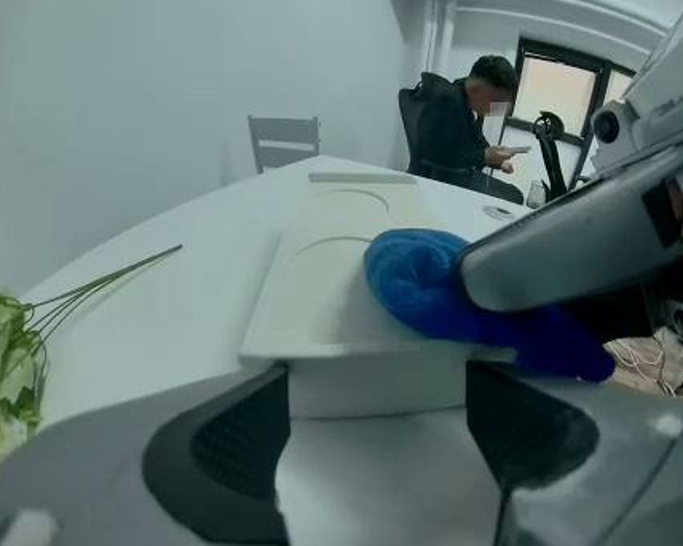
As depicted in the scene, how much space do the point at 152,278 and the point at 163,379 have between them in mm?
146

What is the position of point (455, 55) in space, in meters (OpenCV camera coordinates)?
(1.086, -2.163, 1.653)

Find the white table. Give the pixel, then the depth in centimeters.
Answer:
(165, 316), 21.9 centimeters

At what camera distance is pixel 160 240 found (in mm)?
324

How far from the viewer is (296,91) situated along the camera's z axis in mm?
1220

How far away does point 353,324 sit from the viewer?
118mm

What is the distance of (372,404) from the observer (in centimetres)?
13.6

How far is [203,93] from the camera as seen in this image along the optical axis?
0.846m

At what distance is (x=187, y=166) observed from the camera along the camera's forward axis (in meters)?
0.959

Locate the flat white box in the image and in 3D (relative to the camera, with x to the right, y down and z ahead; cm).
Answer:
(331, 275), at (-0.6, 0.2, 14.8)

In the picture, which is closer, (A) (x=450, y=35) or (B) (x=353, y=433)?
(B) (x=353, y=433)

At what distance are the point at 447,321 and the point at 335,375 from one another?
0.193ft

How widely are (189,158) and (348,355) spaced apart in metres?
1.227

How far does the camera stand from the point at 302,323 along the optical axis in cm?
12.0

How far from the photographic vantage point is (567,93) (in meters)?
1.369

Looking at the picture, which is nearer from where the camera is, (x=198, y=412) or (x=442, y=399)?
(x=198, y=412)

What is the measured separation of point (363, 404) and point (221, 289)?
191 mm

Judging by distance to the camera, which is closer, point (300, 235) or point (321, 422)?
point (321, 422)

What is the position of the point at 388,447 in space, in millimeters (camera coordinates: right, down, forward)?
(26, 111, 134)
